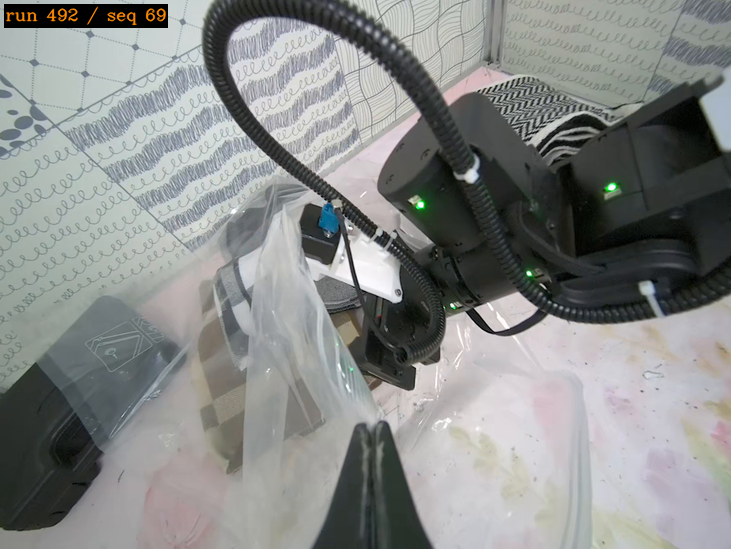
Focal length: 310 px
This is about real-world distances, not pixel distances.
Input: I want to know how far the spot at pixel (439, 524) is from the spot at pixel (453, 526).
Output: 1.4 cm
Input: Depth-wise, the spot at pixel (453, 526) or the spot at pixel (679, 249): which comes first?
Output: the spot at pixel (679, 249)
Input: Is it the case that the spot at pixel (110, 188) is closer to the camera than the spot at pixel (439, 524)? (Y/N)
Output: N
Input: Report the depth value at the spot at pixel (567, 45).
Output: 60.0 cm
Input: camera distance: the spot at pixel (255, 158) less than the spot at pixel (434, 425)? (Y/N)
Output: N
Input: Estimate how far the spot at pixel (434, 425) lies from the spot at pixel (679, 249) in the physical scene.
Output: 28.5 cm
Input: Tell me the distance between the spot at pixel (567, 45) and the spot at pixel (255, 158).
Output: 65.3 cm
